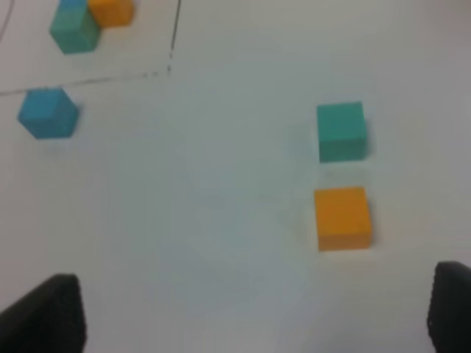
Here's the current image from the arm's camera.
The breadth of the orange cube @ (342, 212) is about 4 cm.
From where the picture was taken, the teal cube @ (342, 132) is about 37 cm away.
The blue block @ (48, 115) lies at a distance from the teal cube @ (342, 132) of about 28 cm.
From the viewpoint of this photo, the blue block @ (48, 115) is 44 cm away.
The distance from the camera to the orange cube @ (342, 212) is 34 cm.
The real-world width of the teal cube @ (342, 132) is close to 4 cm.
